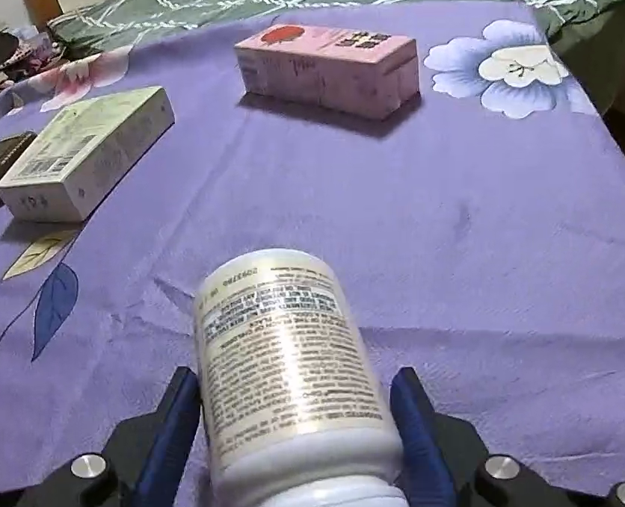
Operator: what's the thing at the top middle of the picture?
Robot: a small pink box
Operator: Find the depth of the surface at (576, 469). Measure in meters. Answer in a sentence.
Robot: The estimated depth of the surface at (576, 469) from the camera is 0.103 meters.
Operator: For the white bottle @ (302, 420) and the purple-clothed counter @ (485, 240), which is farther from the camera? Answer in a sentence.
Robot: From the camera's viewpoint, the farther of the white bottle @ (302, 420) and the purple-clothed counter @ (485, 240) is the purple-clothed counter.
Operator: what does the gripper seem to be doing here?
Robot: it seems to be gripping or picking up a bottle.
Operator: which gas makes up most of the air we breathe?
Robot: nitrogen
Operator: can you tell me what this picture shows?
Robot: a gripper with dark jaws around a white bottle with a printed label, over a purple floral cloth with a pink box and a pale green box on it.
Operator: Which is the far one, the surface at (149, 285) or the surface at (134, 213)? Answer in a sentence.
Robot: Out of the surface at (149, 285) and the surface at (134, 213), the one further from the camera is the surface at (134, 213).
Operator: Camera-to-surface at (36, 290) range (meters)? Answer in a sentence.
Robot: Relative to the camera, the surface at (36, 290) sits at a depth of 0.208 meters.
